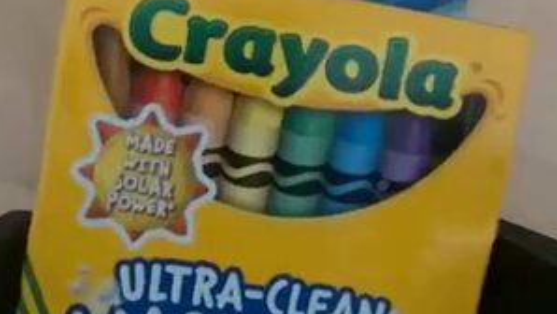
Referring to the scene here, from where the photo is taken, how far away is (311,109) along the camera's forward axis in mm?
84

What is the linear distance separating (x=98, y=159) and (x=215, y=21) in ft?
0.082

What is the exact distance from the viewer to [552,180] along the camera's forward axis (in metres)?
0.125

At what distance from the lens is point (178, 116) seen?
0.082 meters

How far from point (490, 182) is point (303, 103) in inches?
1.12

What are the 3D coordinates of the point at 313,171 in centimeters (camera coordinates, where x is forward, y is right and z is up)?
(8.4, 0.4, -0.2)

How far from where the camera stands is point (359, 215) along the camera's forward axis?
0.086 m

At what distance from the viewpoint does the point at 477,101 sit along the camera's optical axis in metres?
0.088

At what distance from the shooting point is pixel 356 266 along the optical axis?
86 millimetres

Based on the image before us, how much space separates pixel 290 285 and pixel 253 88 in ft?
0.090

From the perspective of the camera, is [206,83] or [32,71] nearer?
[206,83]

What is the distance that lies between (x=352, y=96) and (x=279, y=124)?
0.035 feet

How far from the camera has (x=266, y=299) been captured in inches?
3.33

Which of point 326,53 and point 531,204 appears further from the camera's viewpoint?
point 531,204

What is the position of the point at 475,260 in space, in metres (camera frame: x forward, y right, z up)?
(0.090, 0.027, -0.014)

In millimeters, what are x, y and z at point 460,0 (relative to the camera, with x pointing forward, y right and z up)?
(117, 34, 29)

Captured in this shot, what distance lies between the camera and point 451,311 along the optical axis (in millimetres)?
90

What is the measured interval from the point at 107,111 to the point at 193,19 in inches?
0.68

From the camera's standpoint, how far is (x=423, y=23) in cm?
8.6

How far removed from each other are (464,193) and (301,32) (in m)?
0.032

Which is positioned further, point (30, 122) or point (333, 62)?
point (30, 122)
